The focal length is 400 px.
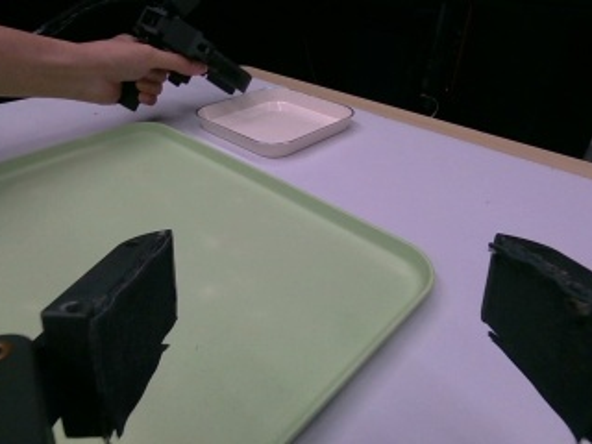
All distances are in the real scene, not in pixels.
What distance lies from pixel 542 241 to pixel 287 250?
20.0 centimetres

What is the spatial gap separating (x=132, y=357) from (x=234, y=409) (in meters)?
0.14

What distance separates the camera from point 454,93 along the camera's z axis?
177.7cm

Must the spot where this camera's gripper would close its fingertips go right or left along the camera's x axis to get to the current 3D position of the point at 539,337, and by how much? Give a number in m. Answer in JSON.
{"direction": "right", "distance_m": 0.040}

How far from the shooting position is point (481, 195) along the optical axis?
1.212ft

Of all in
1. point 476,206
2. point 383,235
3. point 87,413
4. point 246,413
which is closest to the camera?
point 87,413

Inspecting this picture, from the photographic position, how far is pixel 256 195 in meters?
0.35

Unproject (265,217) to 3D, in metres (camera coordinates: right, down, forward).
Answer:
(-0.025, -0.004, 0.328)

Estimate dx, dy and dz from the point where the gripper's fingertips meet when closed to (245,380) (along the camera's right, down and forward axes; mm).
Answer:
(-34, 76, 97)

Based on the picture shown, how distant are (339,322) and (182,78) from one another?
0.37 meters

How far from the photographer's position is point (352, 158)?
1.407ft

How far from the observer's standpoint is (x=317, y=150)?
442mm

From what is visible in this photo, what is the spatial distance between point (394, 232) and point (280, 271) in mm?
103

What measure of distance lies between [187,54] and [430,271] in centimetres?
34.6

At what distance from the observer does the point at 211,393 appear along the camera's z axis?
20.2cm

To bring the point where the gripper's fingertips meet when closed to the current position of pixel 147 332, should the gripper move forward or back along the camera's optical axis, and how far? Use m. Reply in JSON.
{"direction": "back", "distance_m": 0.032}

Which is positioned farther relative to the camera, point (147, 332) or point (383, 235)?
point (383, 235)

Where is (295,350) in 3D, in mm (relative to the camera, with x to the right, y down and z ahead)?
(-1, 72, 225)

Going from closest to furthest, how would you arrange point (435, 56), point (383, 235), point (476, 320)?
point (476, 320) < point (383, 235) < point (435, 56)

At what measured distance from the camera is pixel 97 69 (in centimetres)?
41.2

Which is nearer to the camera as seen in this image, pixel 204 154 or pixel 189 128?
pixel 204 154

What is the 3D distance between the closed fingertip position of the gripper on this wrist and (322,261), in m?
0.17

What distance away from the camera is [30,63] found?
0.37 m

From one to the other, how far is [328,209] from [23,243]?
233 millimetres

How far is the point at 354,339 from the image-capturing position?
0.761 ft

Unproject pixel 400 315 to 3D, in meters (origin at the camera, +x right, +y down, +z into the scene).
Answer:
(0.061, 0.055, 0.237)

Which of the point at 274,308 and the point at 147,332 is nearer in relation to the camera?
the point at 147,332
